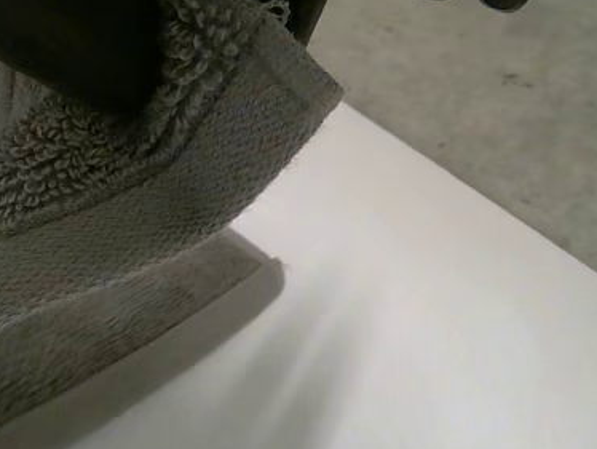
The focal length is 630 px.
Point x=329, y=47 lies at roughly 63.5 cm from the camera.
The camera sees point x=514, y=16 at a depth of 56.8 cm.
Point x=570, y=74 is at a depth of 57.2 cm.
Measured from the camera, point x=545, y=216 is 62.9 cm away.
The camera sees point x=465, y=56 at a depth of 59.5 cm.
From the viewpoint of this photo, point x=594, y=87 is 57.0 cm away.
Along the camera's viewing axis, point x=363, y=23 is 61.4 cm out.
